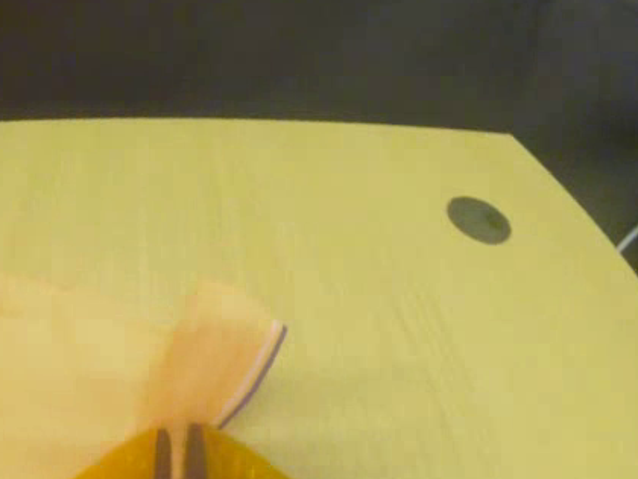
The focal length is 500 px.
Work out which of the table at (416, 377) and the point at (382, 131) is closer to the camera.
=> The table at (416, 377).
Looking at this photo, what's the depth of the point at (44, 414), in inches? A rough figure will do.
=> 6 inches.
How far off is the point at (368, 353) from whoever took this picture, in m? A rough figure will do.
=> 0.23 metres.
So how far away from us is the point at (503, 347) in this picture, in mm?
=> 256 millimetres.
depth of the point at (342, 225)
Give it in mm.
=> 305 millimetres.
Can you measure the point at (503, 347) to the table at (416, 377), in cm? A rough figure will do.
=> 6 centimetres.
